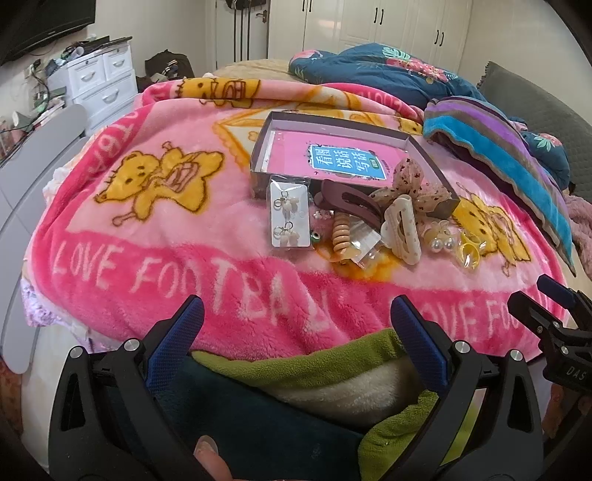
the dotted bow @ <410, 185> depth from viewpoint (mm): 227
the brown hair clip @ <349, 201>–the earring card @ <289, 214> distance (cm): 6.8
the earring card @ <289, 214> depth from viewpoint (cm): 22.2
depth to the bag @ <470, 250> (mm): 243
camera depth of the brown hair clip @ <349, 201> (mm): 239
